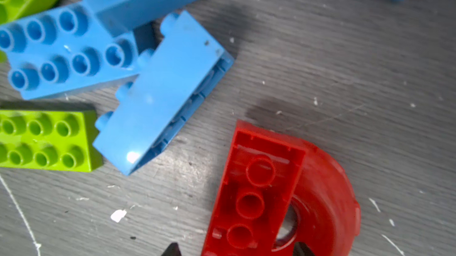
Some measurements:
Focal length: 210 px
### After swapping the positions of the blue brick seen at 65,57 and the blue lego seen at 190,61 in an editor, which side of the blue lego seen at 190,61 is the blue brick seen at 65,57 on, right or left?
right

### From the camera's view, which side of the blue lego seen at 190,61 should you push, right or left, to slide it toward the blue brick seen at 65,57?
right

